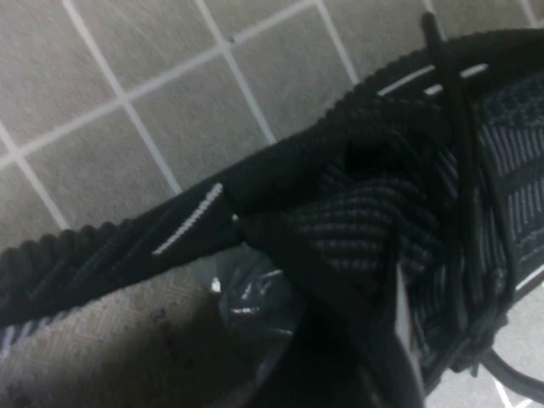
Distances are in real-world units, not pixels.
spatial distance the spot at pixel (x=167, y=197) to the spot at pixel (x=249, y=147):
3 cm.
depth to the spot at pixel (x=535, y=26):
21 cm.
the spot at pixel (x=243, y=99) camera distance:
18 cm.
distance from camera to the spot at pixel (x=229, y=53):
18 cm.
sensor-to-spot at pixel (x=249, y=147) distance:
18 cm.
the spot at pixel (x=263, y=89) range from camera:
18 cm.
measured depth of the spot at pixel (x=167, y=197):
18 cm.
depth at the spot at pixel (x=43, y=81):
17 cm.
